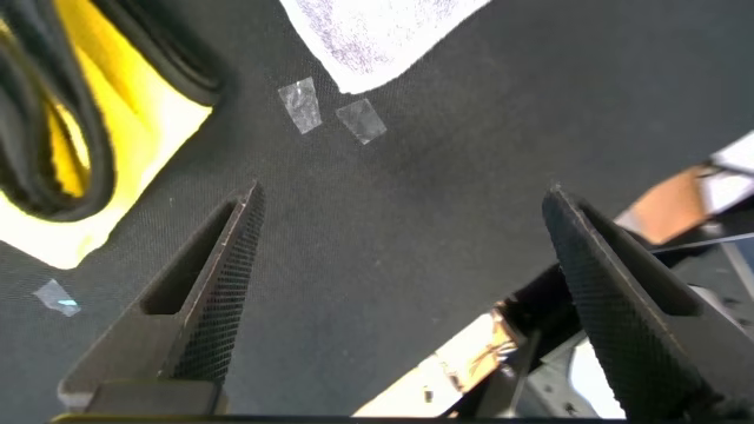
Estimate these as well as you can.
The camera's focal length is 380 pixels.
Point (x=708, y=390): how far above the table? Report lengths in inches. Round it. 8
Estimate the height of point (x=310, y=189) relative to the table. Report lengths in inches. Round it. 0
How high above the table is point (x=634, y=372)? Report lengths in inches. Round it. 7
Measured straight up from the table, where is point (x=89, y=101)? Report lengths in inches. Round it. 3
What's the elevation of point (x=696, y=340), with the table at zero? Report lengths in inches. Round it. 7
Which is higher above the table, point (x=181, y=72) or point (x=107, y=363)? point (x=107, y=363)
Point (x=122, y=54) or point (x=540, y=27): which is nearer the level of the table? point (x=540, y=27)
